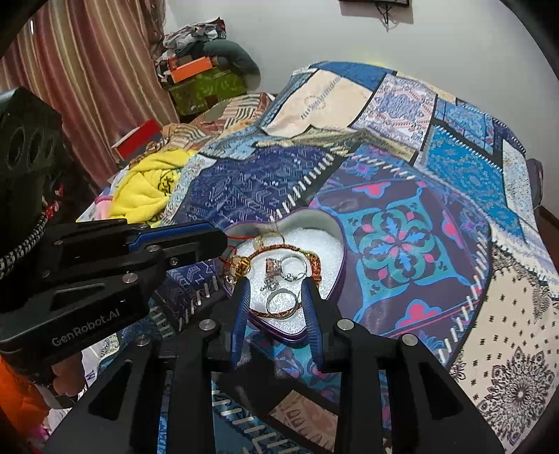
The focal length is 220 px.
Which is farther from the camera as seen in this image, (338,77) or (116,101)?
(116,101)

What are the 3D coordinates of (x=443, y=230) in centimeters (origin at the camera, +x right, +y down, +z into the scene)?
(15.9, 0.0, 15.4)

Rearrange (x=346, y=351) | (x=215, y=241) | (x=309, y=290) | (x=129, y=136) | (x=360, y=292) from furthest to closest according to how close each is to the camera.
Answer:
(x=129, y=136) > (x=360, y=292) > (x=215, y=241) > (x=309, y=290) > (x=346, y=351)

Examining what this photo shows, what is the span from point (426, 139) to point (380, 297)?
41.5 centimetres

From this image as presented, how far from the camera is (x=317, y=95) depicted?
45.6 cm

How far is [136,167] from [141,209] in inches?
4.82

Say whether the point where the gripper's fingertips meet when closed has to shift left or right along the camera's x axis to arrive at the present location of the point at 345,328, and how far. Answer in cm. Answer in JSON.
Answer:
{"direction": "right", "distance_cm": 2.7}

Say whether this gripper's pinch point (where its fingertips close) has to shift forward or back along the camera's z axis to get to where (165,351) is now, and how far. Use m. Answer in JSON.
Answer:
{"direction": "back", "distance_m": 0.067}

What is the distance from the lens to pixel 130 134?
2.886ft

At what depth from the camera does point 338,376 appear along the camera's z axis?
0.121m

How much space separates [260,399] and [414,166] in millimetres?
308

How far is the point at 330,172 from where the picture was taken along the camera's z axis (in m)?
0.224

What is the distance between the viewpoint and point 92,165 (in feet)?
3.729

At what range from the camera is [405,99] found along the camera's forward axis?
41.4 centimetres

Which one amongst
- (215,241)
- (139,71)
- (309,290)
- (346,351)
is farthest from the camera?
(139,71)

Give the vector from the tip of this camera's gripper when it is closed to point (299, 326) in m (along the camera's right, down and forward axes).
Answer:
(0.015, 0.021, -0.008)

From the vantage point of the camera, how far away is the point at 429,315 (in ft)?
0.421

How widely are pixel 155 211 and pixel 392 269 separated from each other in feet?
1.361

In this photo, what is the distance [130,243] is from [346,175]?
0.678 ft

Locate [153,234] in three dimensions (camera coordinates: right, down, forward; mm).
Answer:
(-71, 2, 115)

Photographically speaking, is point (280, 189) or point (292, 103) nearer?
point (280, 189)

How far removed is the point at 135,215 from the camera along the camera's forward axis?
37.9cm

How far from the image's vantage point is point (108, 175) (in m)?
1.282

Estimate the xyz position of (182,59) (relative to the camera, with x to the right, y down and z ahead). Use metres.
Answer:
(-0.612, -1.166, 1.020)

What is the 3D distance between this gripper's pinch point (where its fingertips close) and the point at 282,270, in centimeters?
2.6

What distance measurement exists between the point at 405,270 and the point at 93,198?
1876 mm
